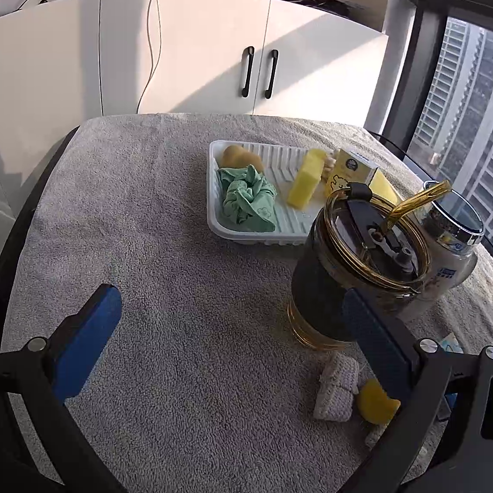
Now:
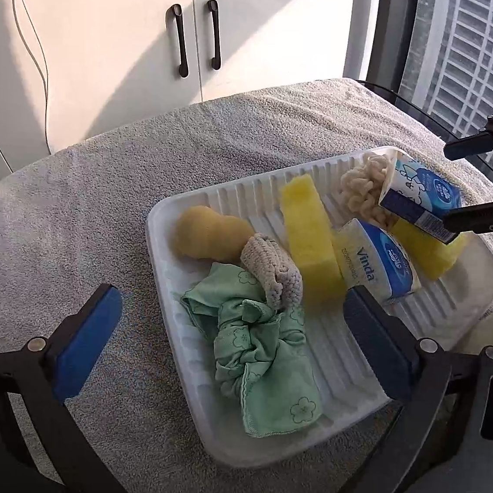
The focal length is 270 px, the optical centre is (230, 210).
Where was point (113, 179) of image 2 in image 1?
[187, 134]
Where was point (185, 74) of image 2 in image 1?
[245, 95]
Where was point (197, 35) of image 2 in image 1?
[260, 72]
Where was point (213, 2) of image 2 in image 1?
[276, 51]
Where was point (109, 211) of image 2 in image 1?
[182, 146]
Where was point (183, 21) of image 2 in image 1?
[253, 59]
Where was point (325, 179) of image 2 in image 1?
hidden
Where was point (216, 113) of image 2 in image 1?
[259, 122]
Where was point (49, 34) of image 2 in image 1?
[166, 38]
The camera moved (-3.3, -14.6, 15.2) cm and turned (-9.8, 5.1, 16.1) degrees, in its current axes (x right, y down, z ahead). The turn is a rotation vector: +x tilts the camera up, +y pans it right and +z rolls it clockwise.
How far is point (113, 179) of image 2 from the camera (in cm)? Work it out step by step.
In image 1: (187, 134)
Lens distortion: too large to triangulate
Depth by eye: about 27.6 cm
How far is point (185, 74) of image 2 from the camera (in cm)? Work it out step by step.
In image 1: (245, 95)
Lens distortion: too large to triangulate
Depth by eye: about 41.3 cm
